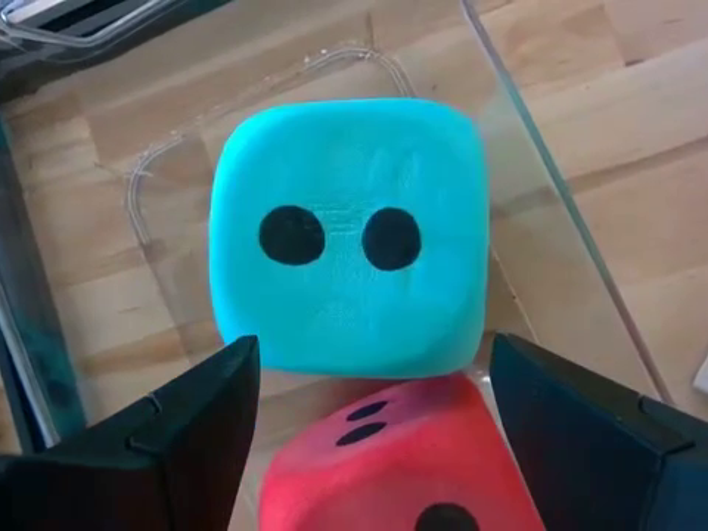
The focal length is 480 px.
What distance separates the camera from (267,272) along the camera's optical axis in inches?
5.23

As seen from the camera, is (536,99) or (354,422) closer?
(354,422)

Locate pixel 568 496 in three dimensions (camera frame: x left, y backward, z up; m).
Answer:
(-0.035, -0.078, -0.038)

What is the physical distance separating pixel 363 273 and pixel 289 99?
124 mm

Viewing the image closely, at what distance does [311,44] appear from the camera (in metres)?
0.220

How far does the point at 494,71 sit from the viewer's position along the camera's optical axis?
0.209 meters

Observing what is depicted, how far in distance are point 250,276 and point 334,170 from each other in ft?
0.124

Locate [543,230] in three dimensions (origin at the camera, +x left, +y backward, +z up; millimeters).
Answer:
(-80, -206, 15)

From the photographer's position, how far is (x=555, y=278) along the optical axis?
0.671 feet

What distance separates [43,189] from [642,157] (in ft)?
0.918

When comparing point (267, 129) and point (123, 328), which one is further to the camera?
point (123, 328)

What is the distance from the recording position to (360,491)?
0.129 m

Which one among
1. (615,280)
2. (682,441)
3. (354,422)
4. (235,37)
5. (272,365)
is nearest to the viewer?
(682,441)

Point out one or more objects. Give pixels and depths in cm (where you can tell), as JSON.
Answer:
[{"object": "teal die", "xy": [350, 235], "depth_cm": 13.1}, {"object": "red die", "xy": [391, 457], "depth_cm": 13.1}, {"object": "clear box", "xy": [530, 133]}]

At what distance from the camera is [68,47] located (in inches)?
8.93

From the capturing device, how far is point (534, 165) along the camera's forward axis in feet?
0.678

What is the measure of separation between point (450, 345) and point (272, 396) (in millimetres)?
118

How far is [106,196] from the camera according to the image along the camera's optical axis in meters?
0.231
